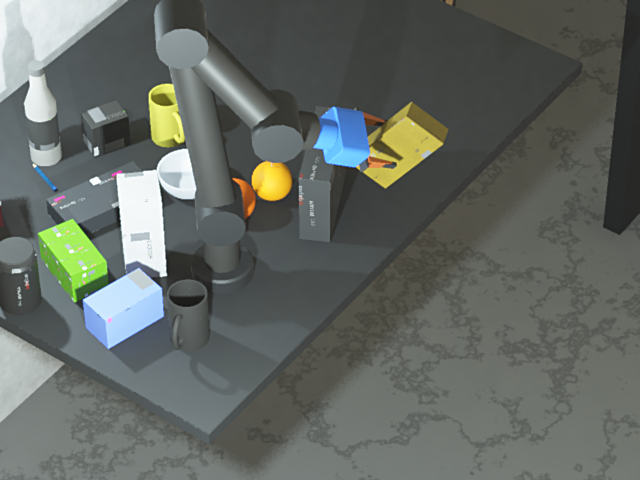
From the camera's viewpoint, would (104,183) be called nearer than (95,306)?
No

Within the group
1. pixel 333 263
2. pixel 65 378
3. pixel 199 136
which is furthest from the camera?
pixel 65 378

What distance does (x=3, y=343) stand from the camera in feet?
17.237

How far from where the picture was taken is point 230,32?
4.959m

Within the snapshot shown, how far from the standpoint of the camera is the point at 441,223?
19.155 feet

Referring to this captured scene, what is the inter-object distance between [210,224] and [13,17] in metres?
0.753

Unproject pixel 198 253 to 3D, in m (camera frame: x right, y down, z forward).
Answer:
(-0.225, 0.025, 4.442)

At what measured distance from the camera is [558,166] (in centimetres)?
598.4

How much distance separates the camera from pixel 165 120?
4.657 metres

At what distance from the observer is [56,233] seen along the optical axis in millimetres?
4432

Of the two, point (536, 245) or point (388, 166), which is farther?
point (536, 245)

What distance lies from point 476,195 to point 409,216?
1367 mm

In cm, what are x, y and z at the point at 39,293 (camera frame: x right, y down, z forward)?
(-51.2, 9.8, 437.4)

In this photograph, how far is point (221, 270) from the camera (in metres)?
4.401

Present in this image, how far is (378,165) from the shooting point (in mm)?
4227

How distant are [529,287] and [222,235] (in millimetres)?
1522

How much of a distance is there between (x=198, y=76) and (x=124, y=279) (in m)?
0.463
